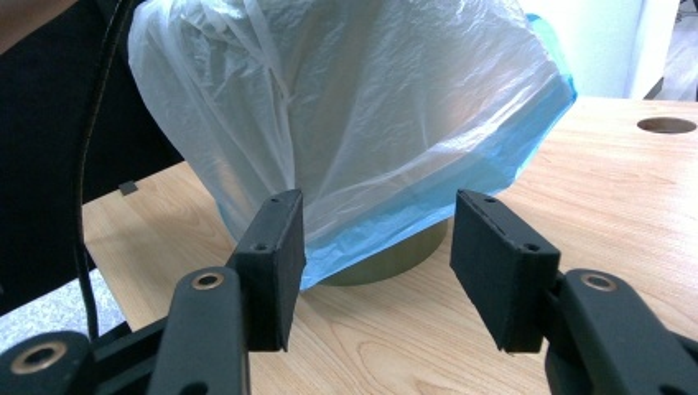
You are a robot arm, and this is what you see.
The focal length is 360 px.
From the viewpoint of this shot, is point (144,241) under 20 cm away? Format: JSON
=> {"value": false}
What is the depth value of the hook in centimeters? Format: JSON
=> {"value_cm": null}
